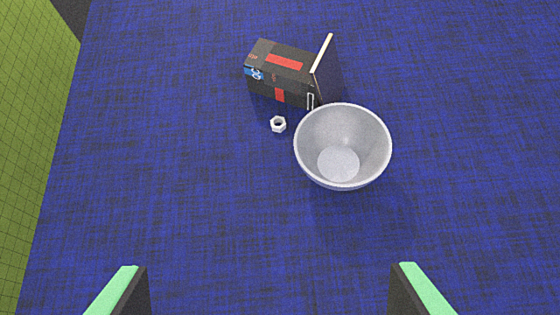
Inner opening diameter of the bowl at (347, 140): 9 centimeters
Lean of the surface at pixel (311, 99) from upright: 0°
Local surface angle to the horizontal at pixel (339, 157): 0°
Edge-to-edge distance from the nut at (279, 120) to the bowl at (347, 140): 4 centimeters
